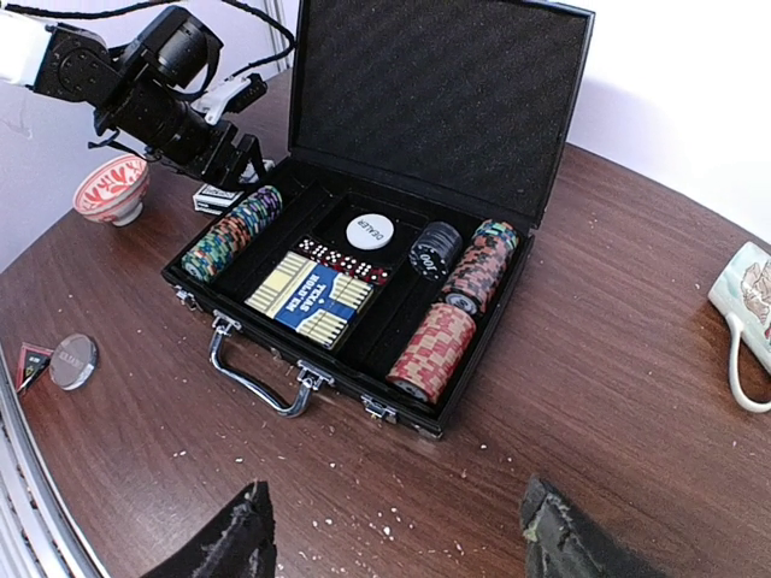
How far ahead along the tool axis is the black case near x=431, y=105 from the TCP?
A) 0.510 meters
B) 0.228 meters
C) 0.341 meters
C) 0.341 meters

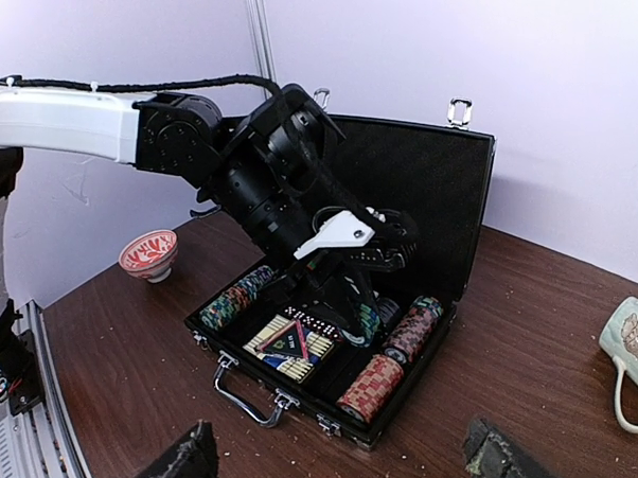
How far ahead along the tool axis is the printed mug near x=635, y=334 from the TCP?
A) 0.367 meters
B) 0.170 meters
B) 0.170 meters

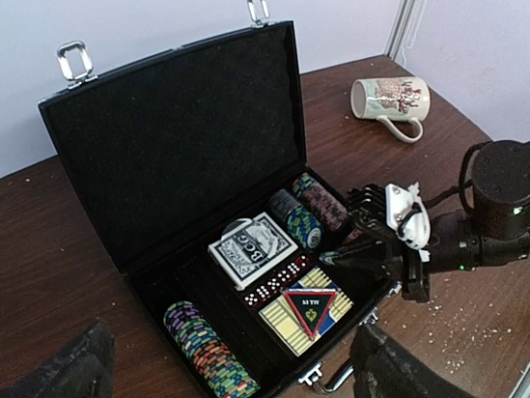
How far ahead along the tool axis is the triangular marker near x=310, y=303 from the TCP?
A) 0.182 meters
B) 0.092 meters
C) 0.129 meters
A) 0.182 meters

